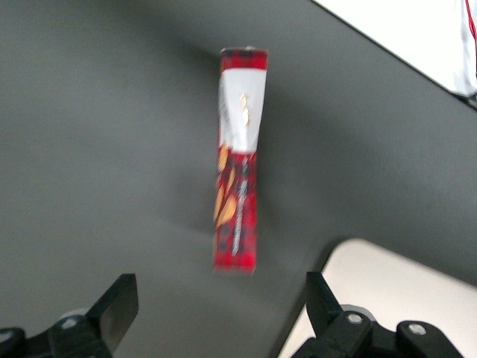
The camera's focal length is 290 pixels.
The span of the box located at column 238, row 160 along its longest direction is 21.4 centimeters.
The box located at column 238, row 160 and the tray located at column 394, row 297 sit about 33.8 centimeters from each other.
The width across the box located at column 238, row 160 works out to 3.8 centimeters.
